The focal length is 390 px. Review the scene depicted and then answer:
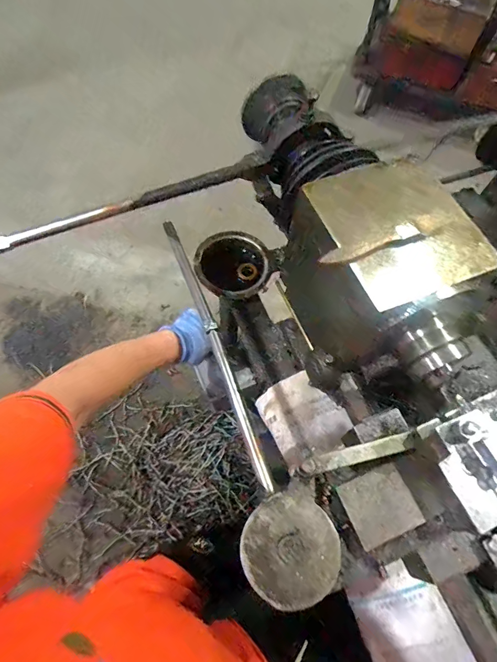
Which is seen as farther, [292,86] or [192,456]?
[192,456]

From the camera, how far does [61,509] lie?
1179 mm

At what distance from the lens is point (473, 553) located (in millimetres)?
417

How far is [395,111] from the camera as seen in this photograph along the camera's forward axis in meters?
2.074

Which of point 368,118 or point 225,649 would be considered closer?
point 225,649

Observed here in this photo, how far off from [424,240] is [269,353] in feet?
1.156

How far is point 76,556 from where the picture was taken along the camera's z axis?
1135 millimetres

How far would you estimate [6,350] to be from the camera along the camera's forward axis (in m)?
1.440

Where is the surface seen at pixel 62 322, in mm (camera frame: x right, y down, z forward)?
(-718, -33, 1490)

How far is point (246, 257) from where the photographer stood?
0.715 meters

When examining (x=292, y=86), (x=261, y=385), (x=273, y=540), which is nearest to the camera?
(x=273, y=540)

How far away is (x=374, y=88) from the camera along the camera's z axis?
2007mm

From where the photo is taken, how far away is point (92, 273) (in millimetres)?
1500

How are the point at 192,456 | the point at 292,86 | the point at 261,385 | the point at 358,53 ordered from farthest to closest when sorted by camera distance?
the point at 358,53
the point at 192,456
the point at 261,385
the point at 292,86

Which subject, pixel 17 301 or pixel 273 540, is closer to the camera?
pixel 273 540

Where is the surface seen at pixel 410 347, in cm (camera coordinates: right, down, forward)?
(17.7, 1.8, 42.1)

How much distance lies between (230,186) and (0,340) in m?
1.058

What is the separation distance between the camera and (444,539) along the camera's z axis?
16.81 inches

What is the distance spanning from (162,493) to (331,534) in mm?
888

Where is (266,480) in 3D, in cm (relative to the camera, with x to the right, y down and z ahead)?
(1.9, 16.4, 42.6)

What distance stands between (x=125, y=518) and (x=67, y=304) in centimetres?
79.7

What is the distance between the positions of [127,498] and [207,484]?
0.271m

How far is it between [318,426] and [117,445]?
87.8cm
